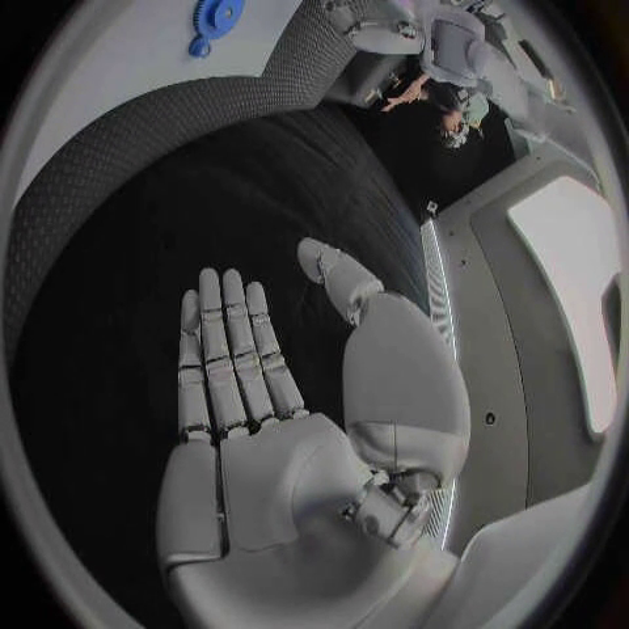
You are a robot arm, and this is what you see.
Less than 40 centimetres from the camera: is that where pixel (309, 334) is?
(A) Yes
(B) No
B
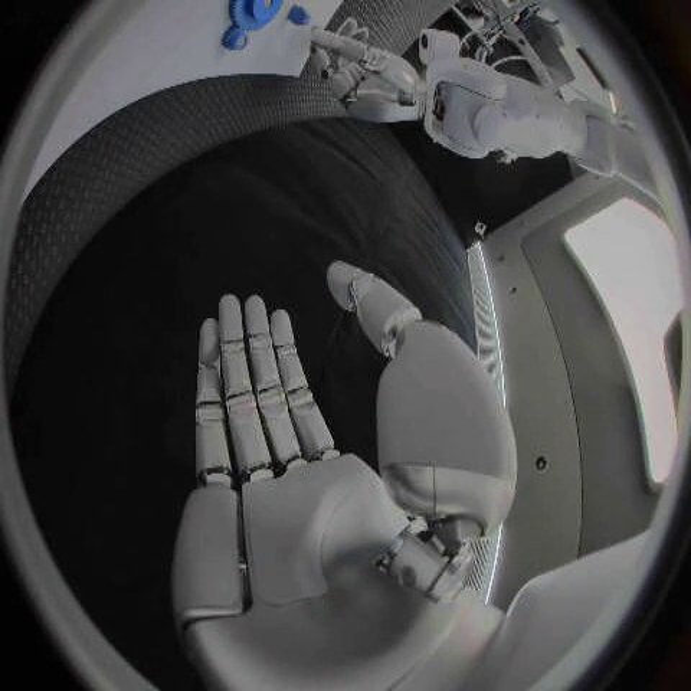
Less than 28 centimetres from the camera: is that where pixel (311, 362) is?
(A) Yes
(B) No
B
